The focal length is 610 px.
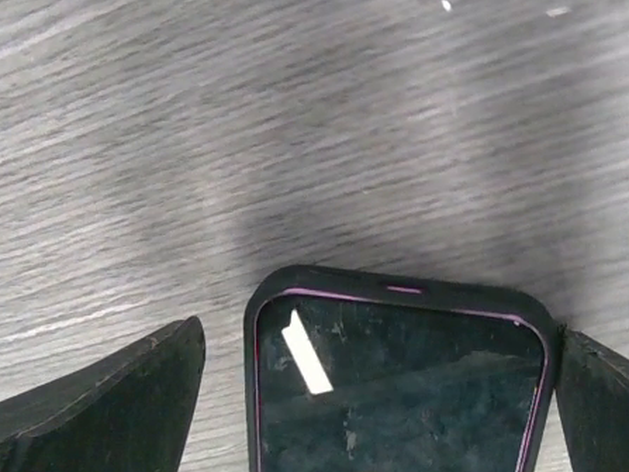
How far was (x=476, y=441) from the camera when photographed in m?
0.144

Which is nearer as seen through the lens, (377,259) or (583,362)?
(583,362)

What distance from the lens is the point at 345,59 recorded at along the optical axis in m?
0.131

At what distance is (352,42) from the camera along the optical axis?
0.129 meters

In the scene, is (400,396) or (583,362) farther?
(400,396)

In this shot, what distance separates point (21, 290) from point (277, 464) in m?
0.085

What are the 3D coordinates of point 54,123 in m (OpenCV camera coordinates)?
(-0.061, -0.026, 0.153)

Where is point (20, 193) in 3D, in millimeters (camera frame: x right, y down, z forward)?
(-74, -10, 164)

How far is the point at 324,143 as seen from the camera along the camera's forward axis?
139 mm

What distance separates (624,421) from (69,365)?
151 millimetres

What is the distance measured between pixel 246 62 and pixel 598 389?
9.9 centimetres

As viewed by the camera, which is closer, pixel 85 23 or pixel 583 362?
pixel 583 362

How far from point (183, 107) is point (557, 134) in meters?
0.083

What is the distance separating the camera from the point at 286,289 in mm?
145

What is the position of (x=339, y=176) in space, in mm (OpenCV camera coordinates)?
(6, -13, 141)

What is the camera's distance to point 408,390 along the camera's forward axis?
0.472 ft

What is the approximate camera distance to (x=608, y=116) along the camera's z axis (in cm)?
12.2

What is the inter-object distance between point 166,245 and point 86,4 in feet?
0.187

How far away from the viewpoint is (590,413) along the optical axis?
0.376 ft

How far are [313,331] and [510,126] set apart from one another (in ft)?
0.213

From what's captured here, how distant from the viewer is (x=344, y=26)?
0.421ft
